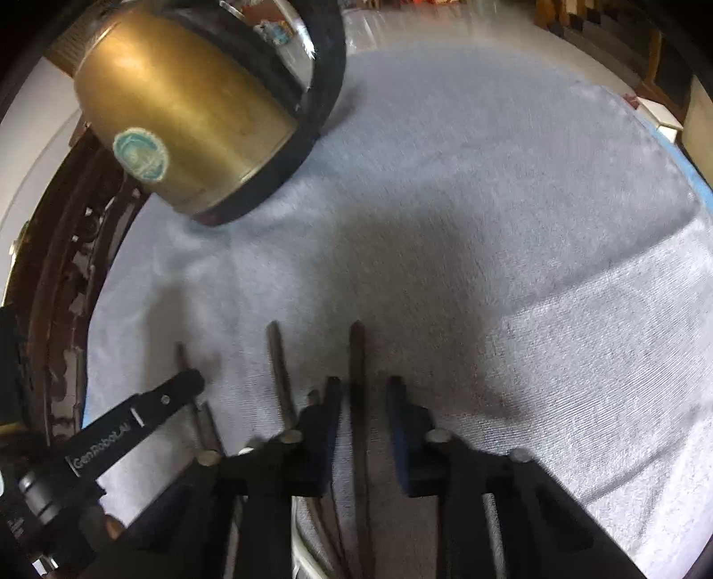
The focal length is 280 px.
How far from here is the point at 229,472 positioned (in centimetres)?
6.4

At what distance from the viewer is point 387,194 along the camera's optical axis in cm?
15.5

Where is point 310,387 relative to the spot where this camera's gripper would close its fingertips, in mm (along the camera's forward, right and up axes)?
(10, -28, -2)

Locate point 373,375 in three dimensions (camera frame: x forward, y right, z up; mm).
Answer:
(130, 6, -30)

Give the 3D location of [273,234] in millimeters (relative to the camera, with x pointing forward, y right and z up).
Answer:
(176, -60, 55)

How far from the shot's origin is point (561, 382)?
0.099m

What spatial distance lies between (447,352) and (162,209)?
14.39 inches

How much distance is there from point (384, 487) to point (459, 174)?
0.178 metres

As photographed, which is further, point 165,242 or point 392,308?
point 165,242

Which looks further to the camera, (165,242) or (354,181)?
(165,242)

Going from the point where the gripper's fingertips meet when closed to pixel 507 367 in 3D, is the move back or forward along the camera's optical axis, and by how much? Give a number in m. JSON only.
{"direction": "back", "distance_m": 0.019}

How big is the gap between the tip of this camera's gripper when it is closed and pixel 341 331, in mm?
32

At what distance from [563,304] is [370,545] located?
157mm

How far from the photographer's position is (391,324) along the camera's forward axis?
13.4 cm

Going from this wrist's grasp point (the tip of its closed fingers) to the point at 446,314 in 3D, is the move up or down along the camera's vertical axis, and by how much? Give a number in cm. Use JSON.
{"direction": "up", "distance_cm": 3.6}

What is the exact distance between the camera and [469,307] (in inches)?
4.85

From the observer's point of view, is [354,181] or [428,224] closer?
[428,224]

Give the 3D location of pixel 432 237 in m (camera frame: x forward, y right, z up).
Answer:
(0.138, 0.038, 0.041)

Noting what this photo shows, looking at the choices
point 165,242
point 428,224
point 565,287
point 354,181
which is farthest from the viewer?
point 165,242

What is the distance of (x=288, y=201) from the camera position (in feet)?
0.593

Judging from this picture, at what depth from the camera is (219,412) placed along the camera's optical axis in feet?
0.510

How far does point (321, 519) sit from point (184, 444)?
0.123m

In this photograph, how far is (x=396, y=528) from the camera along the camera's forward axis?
105mm

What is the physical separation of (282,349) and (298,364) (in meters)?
0.014

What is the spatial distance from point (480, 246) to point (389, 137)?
10.9 centimetres

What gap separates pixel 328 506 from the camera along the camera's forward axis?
11.8 cm

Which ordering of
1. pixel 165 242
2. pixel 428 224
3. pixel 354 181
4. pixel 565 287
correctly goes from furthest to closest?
pixel 165 242
pixel 354 181
pixel 428 224
pixel 565 287
